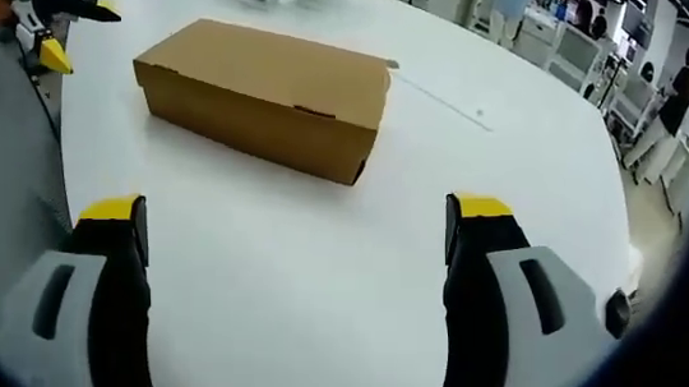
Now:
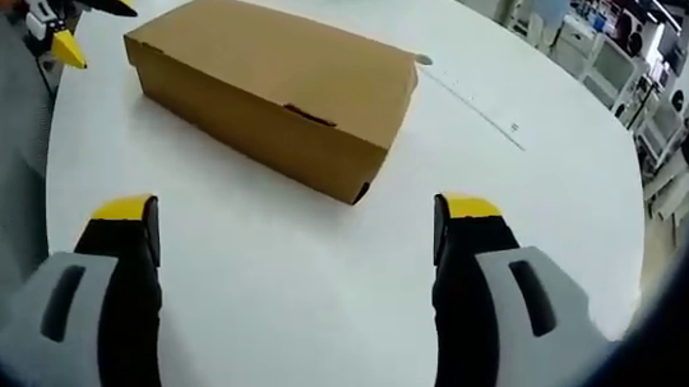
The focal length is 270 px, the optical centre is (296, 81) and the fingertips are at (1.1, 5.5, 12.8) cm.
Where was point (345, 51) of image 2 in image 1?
[330, 62]
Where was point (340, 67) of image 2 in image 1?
[328, 74]
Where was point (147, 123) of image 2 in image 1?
[159, 140]
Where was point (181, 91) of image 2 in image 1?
[189, 106]
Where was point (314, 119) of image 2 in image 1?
[318, 114]
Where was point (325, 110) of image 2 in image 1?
[325, 106]
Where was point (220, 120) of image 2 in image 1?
[230, 128]
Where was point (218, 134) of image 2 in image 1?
[228, 141]
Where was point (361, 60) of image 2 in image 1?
[344, 68]
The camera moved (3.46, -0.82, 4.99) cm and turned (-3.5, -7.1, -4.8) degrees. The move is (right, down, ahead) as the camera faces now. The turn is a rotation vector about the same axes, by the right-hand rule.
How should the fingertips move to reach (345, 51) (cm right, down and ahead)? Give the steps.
In image 1: (330, 62)
Lens distortion: small
Without the rotation = (330, 62) rotated by (3.5, 7.1, 4.8) degrees = (367, 49)
Parallax in x = 367 - 345 = 22 px
Pixels from centre = 367 - 296 = 71 px
Depth = (focal length * move right - pixels from centre * move ahead) / parallax = (270 * 3.46 - 71 * 4.99) / 22 = (934.2 - 354.29) / 22 = 579.91 / 22 = 26.4 cm
Right of the camera = (x - centre x) * depth / focal length = (345 - 296) * 26.4 / 270 = 4.8 cm
Down from the camera = (y - centre y) * depth / focal length = (51 - 81) * 26.4 / 270 = -2.9 cm
Offset = (right, down, depth) - fingertips = (4.8, -2.9, 26.4) - (1.1, 5.5, 12.8) = (3.7, -8.4, 13.6) cm
Between the fingers? no
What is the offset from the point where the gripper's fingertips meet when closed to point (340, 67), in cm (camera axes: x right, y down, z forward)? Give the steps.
In image 1: (328, 74)
Lens distortion: small
Without the rotation = (328, 74) rotated by (3.5, 7.1, 4.8) degrees = (364, 61)
Parallax in x = 364 - 340 = 24 px
Pixels from centre = 364 - 296 = 68 px
Depth = (focal length * move right - pixels from centre * move ahead) / parallax = (270 * 3.46 - 68 * 4.99) / 24 = (934.2 - 339.32) / 24 = 594.88 / 24 = 24.8 cm
Right of the camera = (x - centre x) * depth / focal length = (340 - 296) * 24.8 / 270 = 4.0 cm
Down from the camera = (y - centre y) * depth / focal length = (67 - 81) * 24.8 / 270 = -1.3 cm
Offset = (right, down, depth) - fingertips = (4.0, -1.3, 24.8) - (1.1, 5.5, 12.8) = (2.9, -6.8, 12.0) cm
Between the fingers? no
